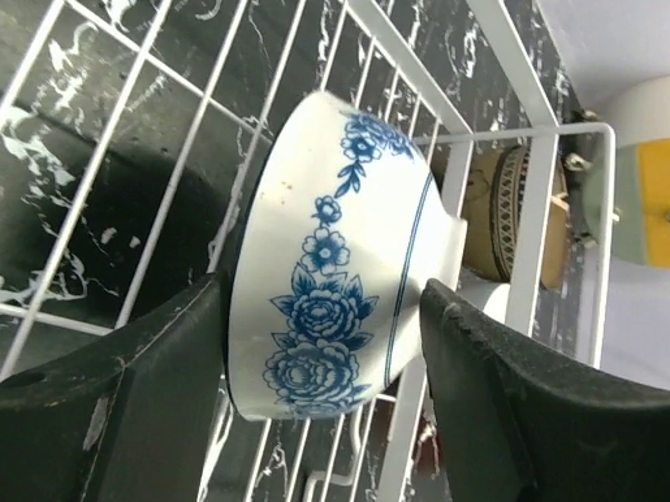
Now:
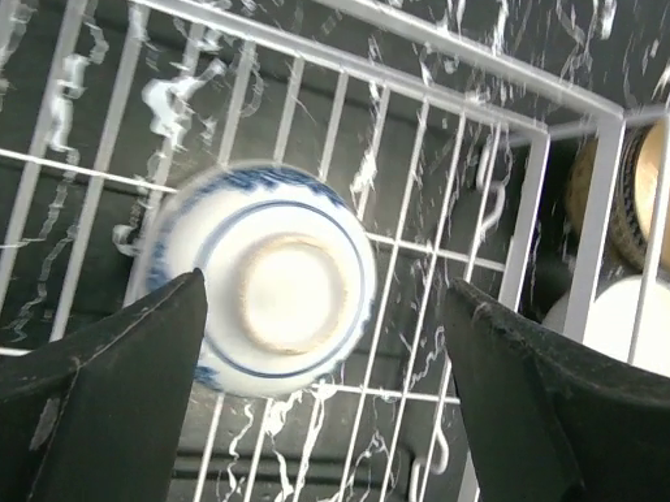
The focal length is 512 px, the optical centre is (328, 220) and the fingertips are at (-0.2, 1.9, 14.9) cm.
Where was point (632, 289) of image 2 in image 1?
[509, 294]
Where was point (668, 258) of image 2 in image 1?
[543, 270]
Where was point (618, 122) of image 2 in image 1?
[553, 130]
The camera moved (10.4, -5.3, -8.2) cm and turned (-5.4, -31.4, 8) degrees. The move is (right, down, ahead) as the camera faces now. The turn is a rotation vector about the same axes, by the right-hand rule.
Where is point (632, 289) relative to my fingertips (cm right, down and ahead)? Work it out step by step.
In image 1: (509, 294)
Lens distortion: small
With the camera's turn undone = (509, 294) rotated by (5.4, 31.4, -8) degrees = (963, 203)
Shift in x = 963 - 632 = 331 px
Pixels from centre = 963 - 328 = 635 px
Depth = (focal length * move right - pixels from centre * move ahead) / shift = (512 * 10.4 - 635 * (-8.2)) / 331 = (5324.8 - (-5207)) / 331 = 10531.8 / 331 = 31.8 cm
Right of the camera: about 19.2 cm
Down from the camera: about 4.3 cm
Offset = (right, down, depth) - fingertips = (19.2, 4.3, 31.8) - (-0.2, 1.9, 14.9) = (19.4, 2.4, 16.9) cm
Between the fingers? no
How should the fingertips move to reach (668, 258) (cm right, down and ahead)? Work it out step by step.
In image 1: (543, 270)
Lens distortion: small
With the camera's turn undone = (543, 270) rotated by (5.4, 31.4, -8) degrees = (1040, 159)
Shift in x = 1040 - 668 = 372 px
Pixels from centre = 1040 - 328 = 712 px
Depth = (focal length * move right - pixels from centre * move ahead) / shift = (512 * 10.4 - 712 * (-8.2)) / 372 = (5324.8 - (-5838.4)) / 372 = 11163.2 / 372 = 30.0 cm
Right of the camera: about 20.1 cm
Down from the camera: about 2.2 cm
Offset = (right, down, depth) - fingertips = (20.1, 2.2, 30.0) - (-0.2, 1.9, 14.9) = (20.3, 0.3, 15.1) cm
Between the fingers? no
